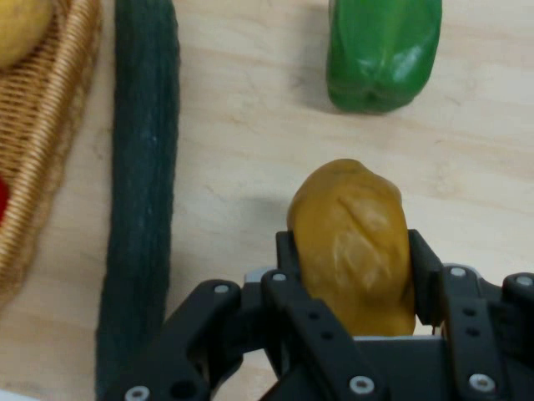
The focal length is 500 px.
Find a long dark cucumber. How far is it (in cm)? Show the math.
Position in the image: (147, 49)
Endpoints: (112, 197), (173, 201)
Size in pixels = sqrt((173 - 112)**2 + (201 - 197)**2) = 61 px
Real size ~ 3.4 cm
Depth = focal length * real size / size in pixels = 500 * 3.4 / 61 = 27.9 cm
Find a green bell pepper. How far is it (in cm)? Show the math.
Position in the image: (382, 48)
Endpoints: (328, 56), (435, 56)
Size in pixels = 435 - 328 = 107 px
Real size ~ 5.8 cm
Depth = focal length * real size / size in pixels = 500 * 5.8 / 107 = 27.1 cm
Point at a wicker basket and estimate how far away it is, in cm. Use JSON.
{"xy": [30, 163], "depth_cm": 24.7}
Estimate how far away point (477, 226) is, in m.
0.307
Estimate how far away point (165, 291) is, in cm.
28.7
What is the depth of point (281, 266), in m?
0.165
